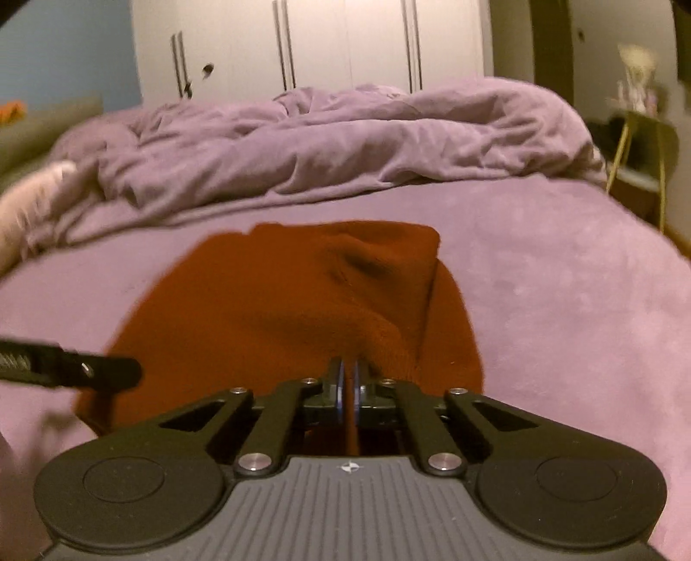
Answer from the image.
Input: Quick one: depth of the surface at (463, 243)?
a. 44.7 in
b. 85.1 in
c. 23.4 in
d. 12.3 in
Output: d.
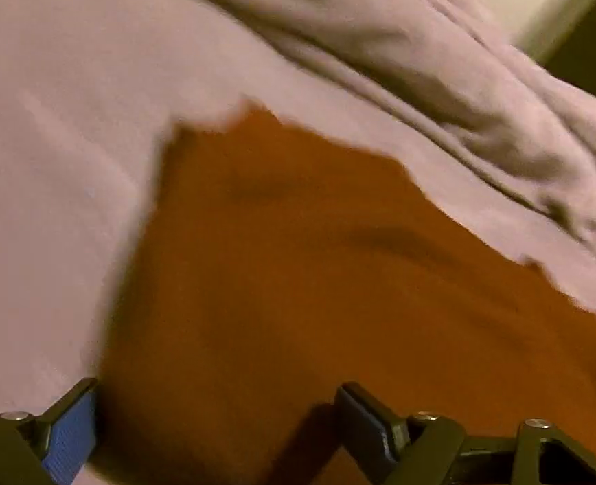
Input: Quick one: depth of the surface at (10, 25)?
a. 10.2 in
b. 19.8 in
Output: a.
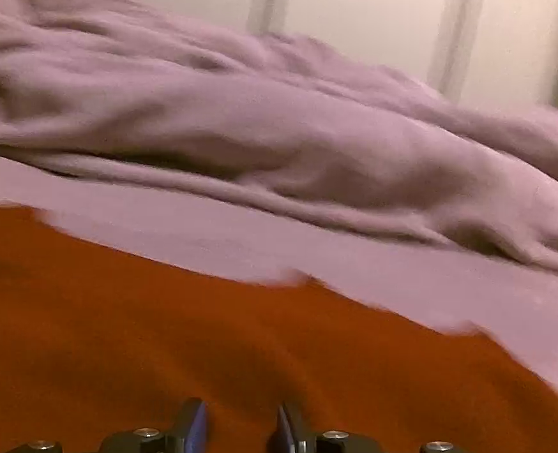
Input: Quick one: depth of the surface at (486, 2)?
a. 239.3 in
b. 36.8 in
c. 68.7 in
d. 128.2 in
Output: c.
